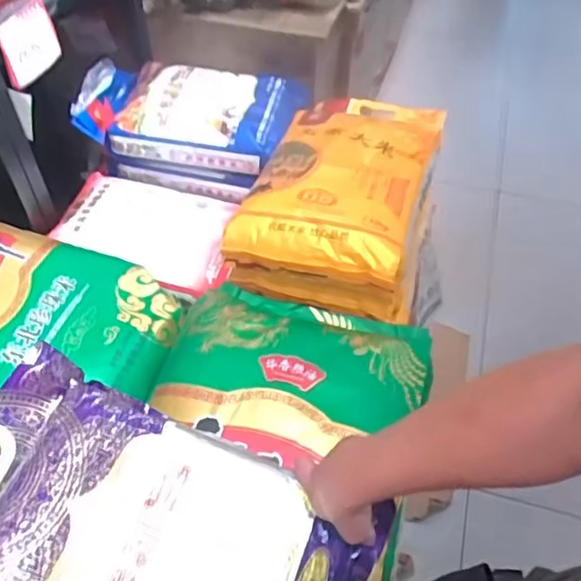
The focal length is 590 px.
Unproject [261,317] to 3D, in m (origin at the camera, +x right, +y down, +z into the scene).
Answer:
(-0.043, 0.041, 0.888)

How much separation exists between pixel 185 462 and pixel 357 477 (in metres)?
0.224

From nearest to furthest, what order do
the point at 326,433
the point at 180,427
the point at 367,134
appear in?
the point at 180,427, the point at 326,433, the point at 367,134

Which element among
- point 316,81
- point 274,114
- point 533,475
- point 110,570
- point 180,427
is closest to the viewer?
point 533,475

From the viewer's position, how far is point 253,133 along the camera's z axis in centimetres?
132.6

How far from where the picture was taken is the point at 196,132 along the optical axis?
1291 mm

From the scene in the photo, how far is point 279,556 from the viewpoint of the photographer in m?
0.601

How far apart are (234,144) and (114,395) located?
74.3 centimetres

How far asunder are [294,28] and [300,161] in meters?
0.558

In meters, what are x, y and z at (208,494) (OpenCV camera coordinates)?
(-0.088, 0.217, 0.633)

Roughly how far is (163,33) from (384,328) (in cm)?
97.7

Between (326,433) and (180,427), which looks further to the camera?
(326,433)

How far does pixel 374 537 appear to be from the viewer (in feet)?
2.081

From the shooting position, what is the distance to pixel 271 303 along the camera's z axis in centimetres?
97.2

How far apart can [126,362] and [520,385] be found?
2.115ft

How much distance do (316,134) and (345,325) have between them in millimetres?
373

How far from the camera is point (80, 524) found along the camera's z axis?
60.6cm

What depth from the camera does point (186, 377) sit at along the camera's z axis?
82.2cm

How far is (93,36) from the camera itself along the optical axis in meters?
1.472

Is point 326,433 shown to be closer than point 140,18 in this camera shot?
Yes

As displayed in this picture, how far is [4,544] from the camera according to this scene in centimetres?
58.7

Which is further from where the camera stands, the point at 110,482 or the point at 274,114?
the point at 274,114

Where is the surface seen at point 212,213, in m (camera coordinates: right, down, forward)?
(-0.166, -0.162, 1.253)
